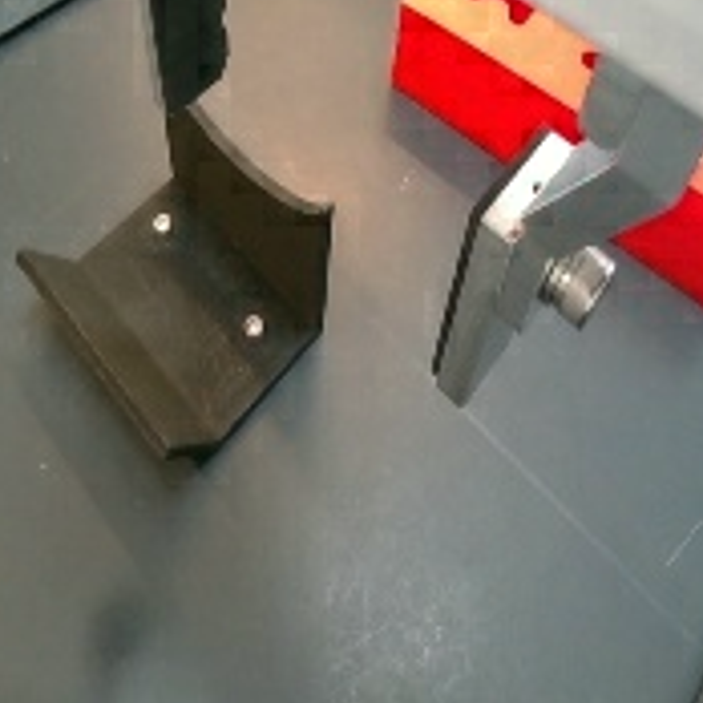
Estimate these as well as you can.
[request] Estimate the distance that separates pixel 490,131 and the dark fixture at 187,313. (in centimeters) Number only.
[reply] 21.0
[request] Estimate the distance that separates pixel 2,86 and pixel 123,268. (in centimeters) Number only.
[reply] 16.1
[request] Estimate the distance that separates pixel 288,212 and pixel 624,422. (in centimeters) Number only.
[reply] 19.0
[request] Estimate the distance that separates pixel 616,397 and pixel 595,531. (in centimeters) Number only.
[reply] 6.1
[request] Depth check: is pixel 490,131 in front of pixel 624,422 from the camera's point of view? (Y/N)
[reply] N
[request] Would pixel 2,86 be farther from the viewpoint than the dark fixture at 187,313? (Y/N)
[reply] Y
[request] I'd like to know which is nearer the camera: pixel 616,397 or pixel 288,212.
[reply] pixel 288,212
